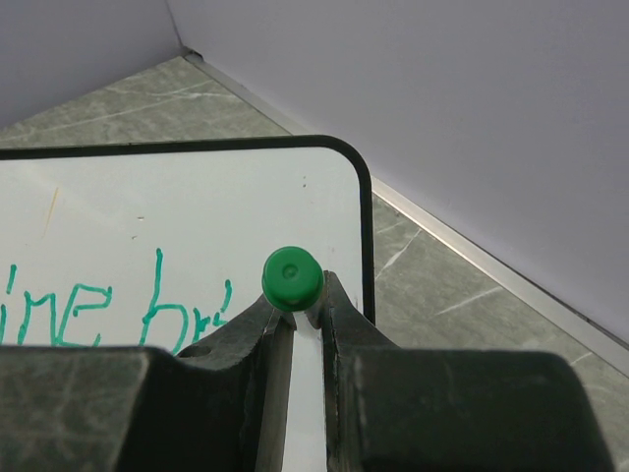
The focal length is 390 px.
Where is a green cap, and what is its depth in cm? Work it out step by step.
Pixel: (291, 274)
Edge pixels: (292, 247), (292, 311)
Size in pixels = 311 - 247 = 64 px
Real size: about 1.5 cm
Depth = focal length * real size / size in pixels = 390 * 1.5 / 64 = 9.1 cm
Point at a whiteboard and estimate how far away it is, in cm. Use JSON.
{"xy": [136, 245], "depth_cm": 19.0}
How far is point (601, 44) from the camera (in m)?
0.226
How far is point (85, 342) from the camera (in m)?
0.192
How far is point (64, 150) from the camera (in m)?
0.194
